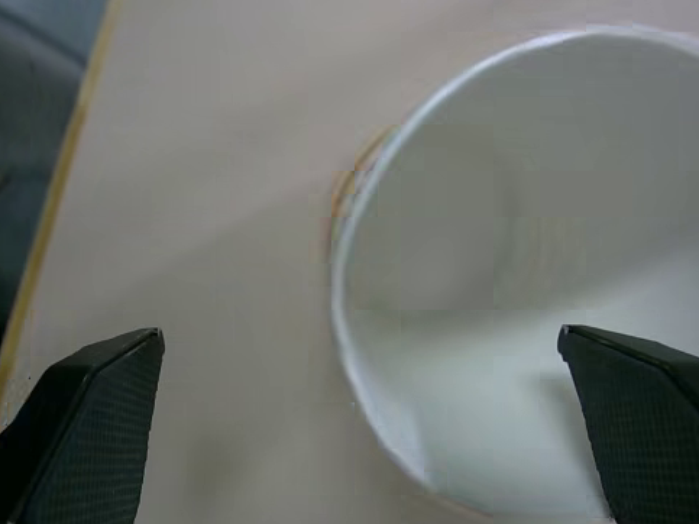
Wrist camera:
* **the spot at pixel (569,426)-to-spot at pixel (136,71) depth gap:** 57 mm.
* **the spot at pixel (259,104) depth from viewpoint:** 177 mm.
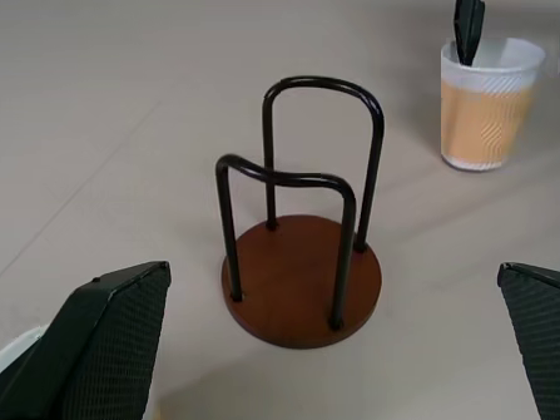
* **the spot at pixel (342,280)-to-spot at pixel (497,179) depth gap:** 140 mm.
* **the spot at pixel (123,276) depth from viewpoint:** 90 mm.
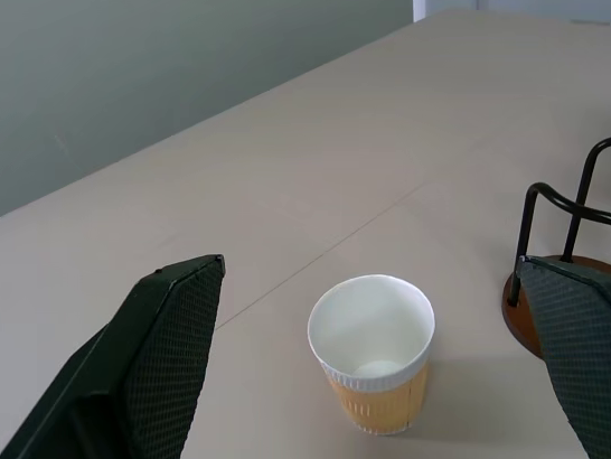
* **the spot at pixel (119,343)-to-spot at pixel (510,322) depth gap:** 252 mm.
* **the spot at pixel (124,366) depth from viewpoint:** 62 mm.
